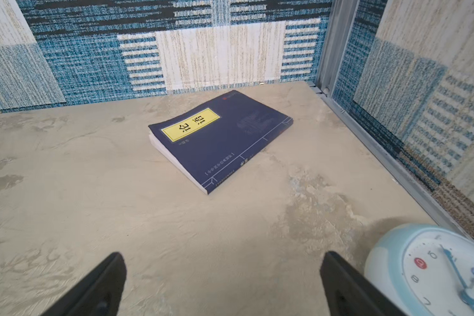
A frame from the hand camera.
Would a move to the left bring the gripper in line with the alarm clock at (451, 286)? no
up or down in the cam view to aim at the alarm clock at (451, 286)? down
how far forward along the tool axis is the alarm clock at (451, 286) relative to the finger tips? 3.5 centimeters
